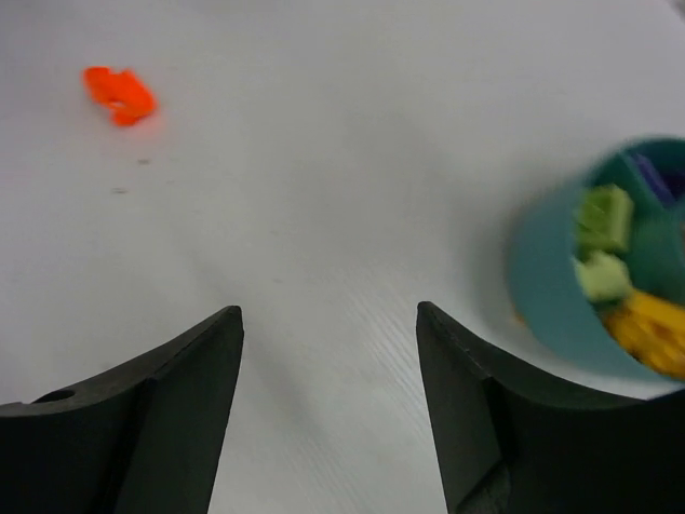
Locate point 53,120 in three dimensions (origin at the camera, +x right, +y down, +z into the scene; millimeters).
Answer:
(-210, -99, 308)

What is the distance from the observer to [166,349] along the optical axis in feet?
0.335

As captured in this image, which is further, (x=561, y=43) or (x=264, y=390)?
(x=561, y=43)

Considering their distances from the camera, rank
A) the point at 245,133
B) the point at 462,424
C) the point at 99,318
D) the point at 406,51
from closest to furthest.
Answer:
1. the point at 462,424
2. the point at 99,318
3. the point at 245,133
4. the point at 406,51

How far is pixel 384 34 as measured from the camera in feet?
1.168

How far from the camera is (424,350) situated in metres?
0.134

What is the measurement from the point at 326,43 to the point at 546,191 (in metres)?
0.216

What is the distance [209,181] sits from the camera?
0.312 meters

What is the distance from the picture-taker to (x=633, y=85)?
37.8 cm

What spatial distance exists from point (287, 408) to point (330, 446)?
0.125ft

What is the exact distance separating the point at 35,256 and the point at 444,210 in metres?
0.293

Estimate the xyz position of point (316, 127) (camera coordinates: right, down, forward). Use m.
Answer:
(-0.020, -0.100, 0.331)

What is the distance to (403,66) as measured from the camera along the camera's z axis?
0.352 m

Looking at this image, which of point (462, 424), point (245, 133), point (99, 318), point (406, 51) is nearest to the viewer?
point (462, 424)

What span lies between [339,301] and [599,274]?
163 mm

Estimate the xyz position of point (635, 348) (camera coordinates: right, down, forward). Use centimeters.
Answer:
(15.4, 4.8, 22.1)

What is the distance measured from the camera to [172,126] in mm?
317

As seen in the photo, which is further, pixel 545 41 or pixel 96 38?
pixel 545 41

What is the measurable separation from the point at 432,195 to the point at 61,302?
0.899 ft

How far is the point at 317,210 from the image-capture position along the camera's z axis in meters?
0.318

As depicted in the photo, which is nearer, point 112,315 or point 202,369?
point 202,369

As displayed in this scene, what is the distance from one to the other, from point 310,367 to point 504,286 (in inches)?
6.19

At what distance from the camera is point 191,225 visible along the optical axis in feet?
1.000
